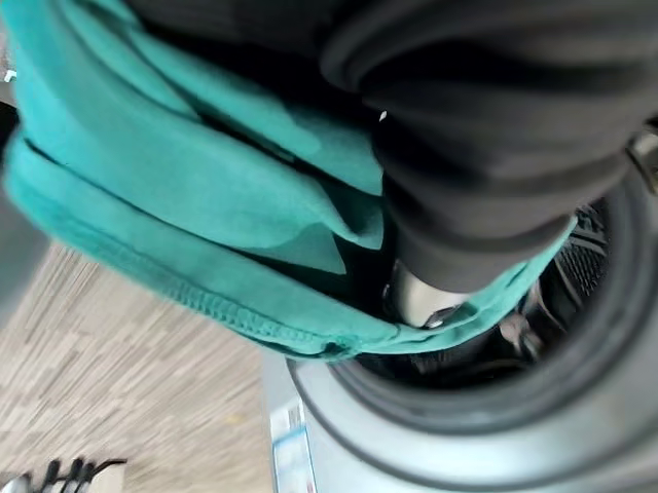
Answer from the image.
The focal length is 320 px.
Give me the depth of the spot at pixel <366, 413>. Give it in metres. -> 0.324
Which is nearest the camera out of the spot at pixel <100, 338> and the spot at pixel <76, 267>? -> spot at pixel <76, 267>
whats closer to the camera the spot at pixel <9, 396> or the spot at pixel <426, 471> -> spot at pixel <426, 471>
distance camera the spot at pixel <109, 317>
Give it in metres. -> 0.936
